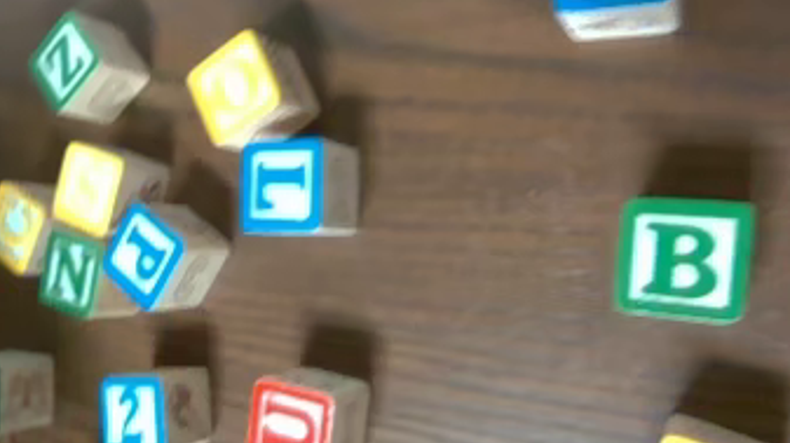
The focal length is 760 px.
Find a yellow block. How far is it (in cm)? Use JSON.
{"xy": [235, 85], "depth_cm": 25.9}
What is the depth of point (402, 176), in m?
0.262
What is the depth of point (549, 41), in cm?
23.7
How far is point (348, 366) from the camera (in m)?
0.272
